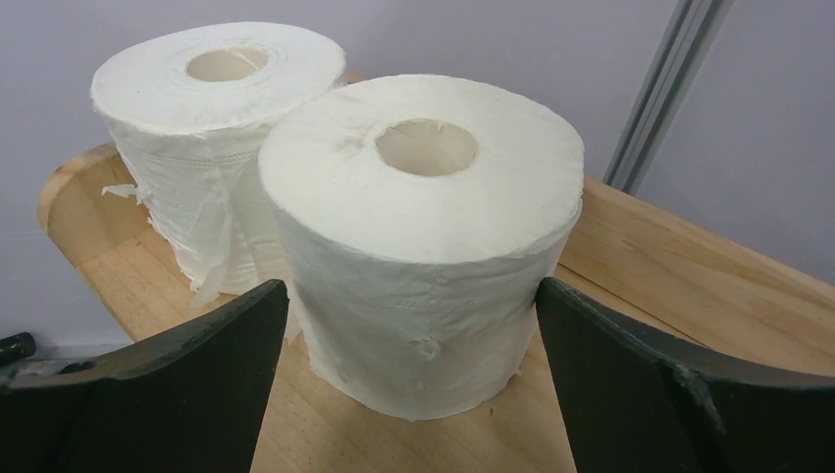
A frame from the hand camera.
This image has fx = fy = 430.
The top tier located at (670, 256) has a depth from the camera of one hundred ninety-eight millimetres.
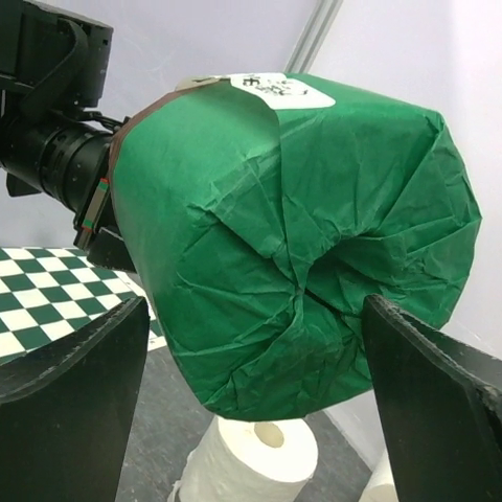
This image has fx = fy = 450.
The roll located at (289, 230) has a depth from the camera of one hundred twenty millimetres.
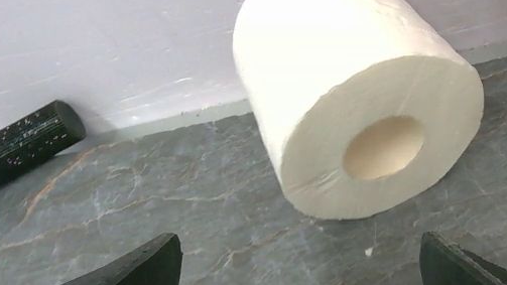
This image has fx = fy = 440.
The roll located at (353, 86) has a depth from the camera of one hundred sixty-nine millimetres.
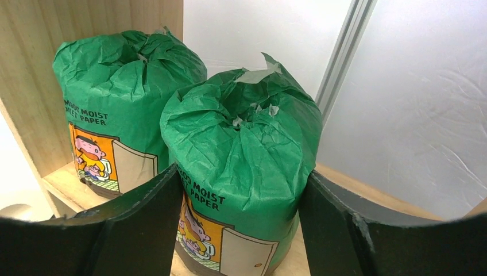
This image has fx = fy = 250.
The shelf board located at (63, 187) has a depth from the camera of two hundred twenty-five millimetres.
